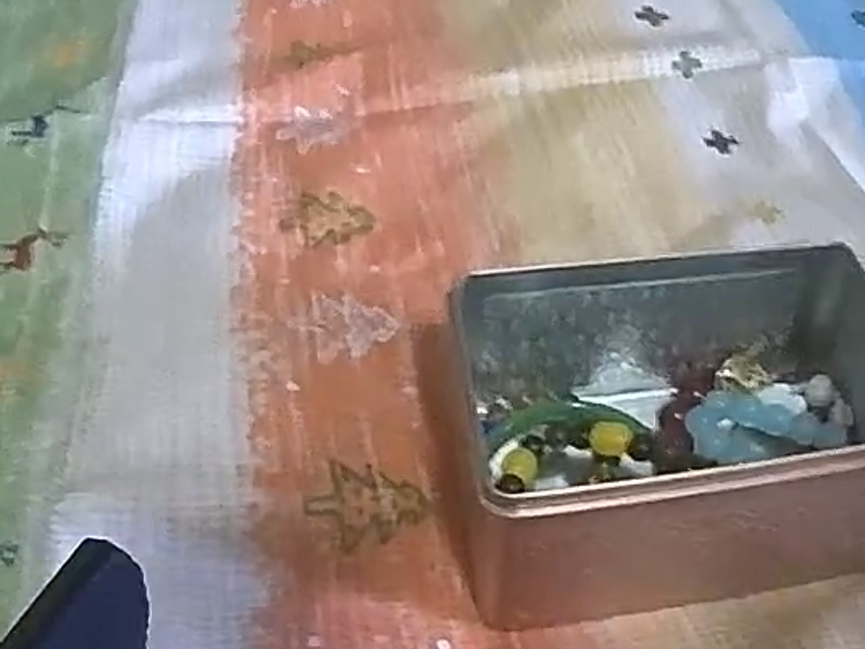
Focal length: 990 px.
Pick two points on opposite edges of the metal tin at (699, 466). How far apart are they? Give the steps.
True span ≈ 11.3 cm
Endpoints: (675, 257), (715, 599)
Apparent span = √((715 - 675)² + (599 - 257)²) = 344 px
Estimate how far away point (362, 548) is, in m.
0.30
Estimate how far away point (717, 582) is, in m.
0.29
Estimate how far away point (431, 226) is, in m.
0.42
